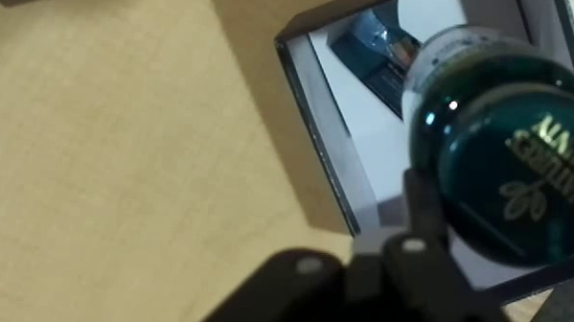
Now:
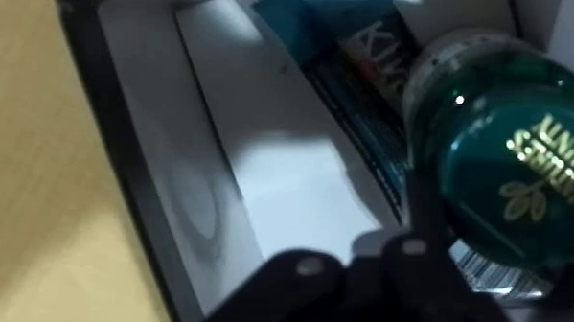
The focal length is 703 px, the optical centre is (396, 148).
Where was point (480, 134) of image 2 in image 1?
moved
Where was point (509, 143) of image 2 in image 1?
moved
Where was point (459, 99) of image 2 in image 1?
moved
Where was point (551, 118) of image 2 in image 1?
moved
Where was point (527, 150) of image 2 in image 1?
moved
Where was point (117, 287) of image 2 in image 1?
[272, 187]
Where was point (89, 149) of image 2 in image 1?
[256, 99]
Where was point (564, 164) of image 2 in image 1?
moved
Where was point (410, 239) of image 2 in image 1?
on the gripper
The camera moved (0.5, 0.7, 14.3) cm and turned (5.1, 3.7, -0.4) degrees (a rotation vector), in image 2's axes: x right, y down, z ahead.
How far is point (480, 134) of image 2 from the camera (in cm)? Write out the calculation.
In image 1: it moved, so can't triangulate
Depth by eye ≈ 15.1 cm
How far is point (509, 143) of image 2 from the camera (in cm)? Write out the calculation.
In image 1: it moved, so can't triangulate
Depth by eye ≈ 15.1 cm
